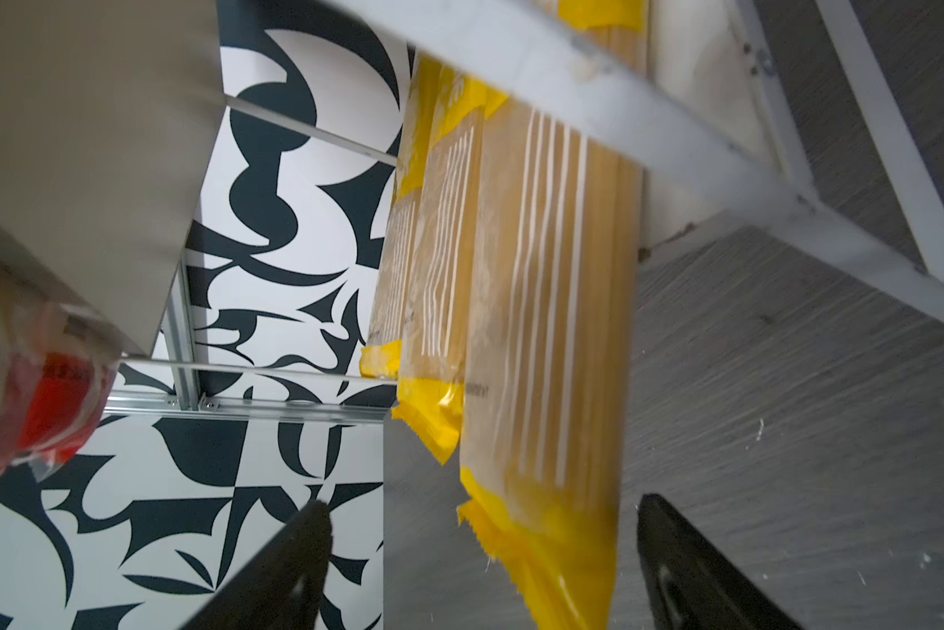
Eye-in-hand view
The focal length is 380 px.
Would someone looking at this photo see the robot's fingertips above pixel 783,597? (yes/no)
Yes.

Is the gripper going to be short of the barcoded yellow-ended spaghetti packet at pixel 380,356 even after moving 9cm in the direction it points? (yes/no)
yes

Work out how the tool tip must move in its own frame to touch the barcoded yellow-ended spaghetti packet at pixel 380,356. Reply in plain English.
The gripper should go 7.2cm to the left, 6.8cm down and 15.9cm forward.

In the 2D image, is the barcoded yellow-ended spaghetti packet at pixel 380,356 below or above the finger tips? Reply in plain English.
In the 2D image, the barcoded yellow-ended spaghetti packet at pixel 380,356 is above the finger tips.

